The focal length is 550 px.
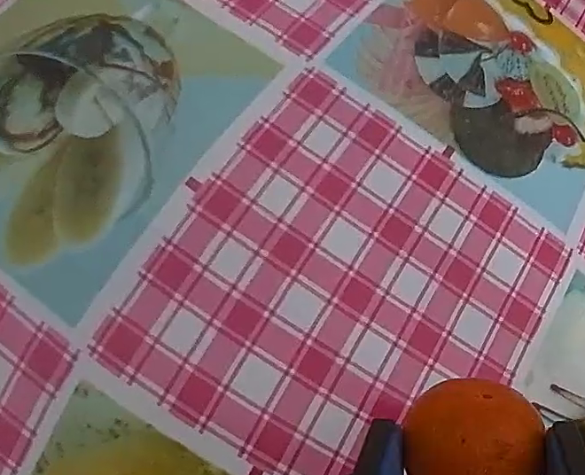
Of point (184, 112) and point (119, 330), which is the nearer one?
point (119, 330)

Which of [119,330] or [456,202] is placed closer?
[119,330]

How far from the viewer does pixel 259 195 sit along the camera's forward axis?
17.5 centimetres

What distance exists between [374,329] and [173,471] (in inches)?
2.98

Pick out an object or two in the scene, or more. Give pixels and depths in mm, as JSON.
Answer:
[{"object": "tangerine", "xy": [473, 445], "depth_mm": 99}]

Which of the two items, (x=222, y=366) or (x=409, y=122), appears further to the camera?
(x=409, y=122)

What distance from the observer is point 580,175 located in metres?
0.20

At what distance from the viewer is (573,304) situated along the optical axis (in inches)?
7.06

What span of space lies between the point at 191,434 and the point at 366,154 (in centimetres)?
10.7

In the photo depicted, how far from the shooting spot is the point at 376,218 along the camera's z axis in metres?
0.18

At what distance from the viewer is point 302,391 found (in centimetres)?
15.7

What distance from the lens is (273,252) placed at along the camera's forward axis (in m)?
0.17

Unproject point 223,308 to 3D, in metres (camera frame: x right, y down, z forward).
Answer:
(-0.021, 0.021, 0.162)

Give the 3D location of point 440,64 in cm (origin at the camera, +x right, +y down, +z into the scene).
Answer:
(5.5, -7.0, 20.4)

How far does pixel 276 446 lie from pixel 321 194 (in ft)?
0.26

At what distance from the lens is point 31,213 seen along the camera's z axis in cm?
16.2

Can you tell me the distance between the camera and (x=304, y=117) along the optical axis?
0.615 ft
